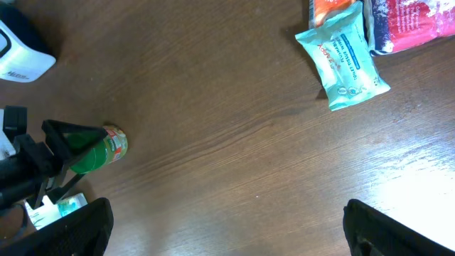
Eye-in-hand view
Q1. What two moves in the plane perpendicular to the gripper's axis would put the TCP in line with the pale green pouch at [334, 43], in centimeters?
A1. right 13.4; up 4.8

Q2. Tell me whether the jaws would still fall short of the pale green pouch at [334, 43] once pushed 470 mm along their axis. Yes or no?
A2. no

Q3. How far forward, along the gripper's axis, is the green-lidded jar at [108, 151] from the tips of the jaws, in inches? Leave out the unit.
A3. 9.6

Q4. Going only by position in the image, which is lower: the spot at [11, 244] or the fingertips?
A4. the spot at [11, 244]

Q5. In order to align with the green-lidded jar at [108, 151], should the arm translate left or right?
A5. left

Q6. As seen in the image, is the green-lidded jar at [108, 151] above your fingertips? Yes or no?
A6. yes

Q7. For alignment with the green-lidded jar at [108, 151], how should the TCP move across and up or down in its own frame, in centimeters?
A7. left 18.8; down 11.6

